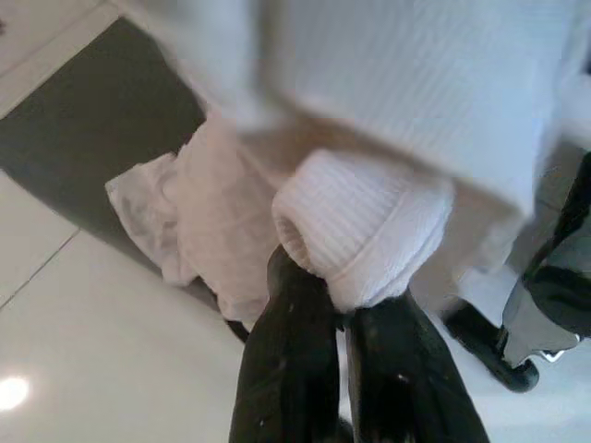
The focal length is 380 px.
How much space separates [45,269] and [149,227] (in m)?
0.553

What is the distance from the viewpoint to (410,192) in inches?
2.41

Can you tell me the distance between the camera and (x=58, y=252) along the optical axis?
823mm

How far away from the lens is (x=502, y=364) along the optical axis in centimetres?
70.2

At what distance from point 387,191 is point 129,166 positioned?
18.16 inches

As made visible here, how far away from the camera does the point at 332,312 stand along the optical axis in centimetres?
6.6

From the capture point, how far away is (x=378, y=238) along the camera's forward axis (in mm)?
61

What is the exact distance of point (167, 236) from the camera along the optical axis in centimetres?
40.4

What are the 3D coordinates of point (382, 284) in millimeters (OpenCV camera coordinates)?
(15, 10, 64)

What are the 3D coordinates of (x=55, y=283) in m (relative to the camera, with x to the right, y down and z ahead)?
(-0.517, 0.124, 0.799)

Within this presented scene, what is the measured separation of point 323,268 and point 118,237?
0.468 meters

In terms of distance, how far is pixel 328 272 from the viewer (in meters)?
0.065

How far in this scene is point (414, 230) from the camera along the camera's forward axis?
6.2 cm

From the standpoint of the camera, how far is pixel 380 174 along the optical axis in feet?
0.201

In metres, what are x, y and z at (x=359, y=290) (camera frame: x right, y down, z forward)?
(0.011, 0.011, 0.064)

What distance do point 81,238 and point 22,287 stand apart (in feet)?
0.497

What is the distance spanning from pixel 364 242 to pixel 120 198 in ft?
1.416
